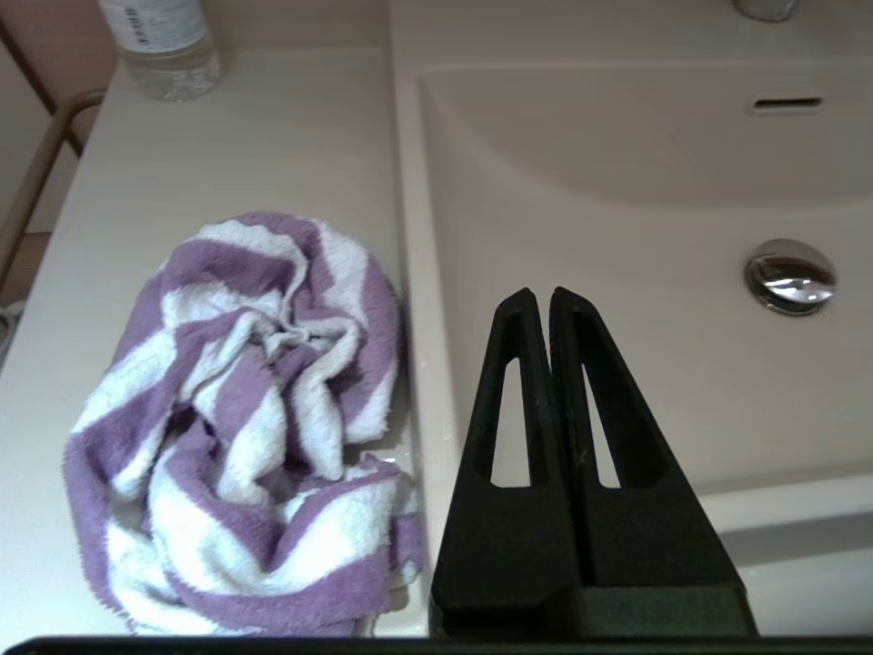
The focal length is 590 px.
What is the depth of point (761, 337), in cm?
41.5
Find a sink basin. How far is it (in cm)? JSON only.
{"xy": [851, 130], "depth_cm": 47.4}
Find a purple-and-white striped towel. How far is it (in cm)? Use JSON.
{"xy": [249, 538], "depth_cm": 21.5}
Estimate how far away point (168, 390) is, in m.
0.255
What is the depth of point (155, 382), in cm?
26.5
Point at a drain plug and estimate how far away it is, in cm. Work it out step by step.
Position in the image: (791, 278)
Opposite edges: (757, 246), (822, 306)
Size in the image = sqrt((822 - 757)**2 + (306 - 246)**2) = 88 px
Physical size ~ 6.6 cm
Distance = focal length * physical size / size in the image = 590 * 6.6 / 88 = 44.2 cm
